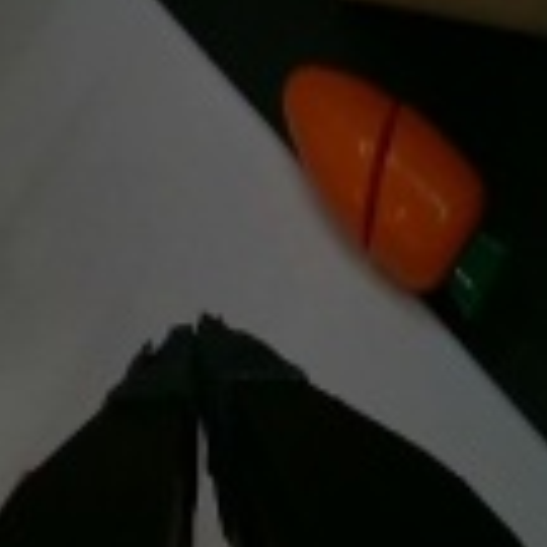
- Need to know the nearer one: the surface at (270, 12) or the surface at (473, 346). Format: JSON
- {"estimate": "surface at (473, 346)"}
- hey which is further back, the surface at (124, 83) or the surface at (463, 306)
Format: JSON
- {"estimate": "surface at (124, 83)"}
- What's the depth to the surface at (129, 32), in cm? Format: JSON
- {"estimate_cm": 30.7}
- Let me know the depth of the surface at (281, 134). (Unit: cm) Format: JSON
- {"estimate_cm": 28.1}
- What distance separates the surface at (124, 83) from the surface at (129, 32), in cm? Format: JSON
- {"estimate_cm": 1.6}
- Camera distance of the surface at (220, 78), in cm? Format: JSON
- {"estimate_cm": 29.1}
